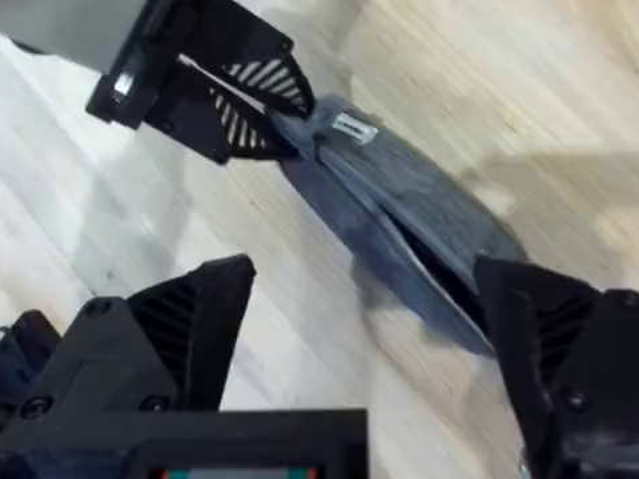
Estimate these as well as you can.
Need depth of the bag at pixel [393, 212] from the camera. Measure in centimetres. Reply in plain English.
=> About 29.2 cm.
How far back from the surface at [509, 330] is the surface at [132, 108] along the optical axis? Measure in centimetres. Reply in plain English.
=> 12.3 cm farther.
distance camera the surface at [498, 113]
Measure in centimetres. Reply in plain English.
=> I'd say 34.6 cm.
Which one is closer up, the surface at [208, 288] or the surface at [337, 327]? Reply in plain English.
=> I'd say the surface at [208, 288].
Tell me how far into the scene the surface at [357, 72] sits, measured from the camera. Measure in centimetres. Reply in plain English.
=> Approximately 38.0 cm.
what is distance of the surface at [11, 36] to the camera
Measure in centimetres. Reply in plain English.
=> Approximately 20.1 cm.
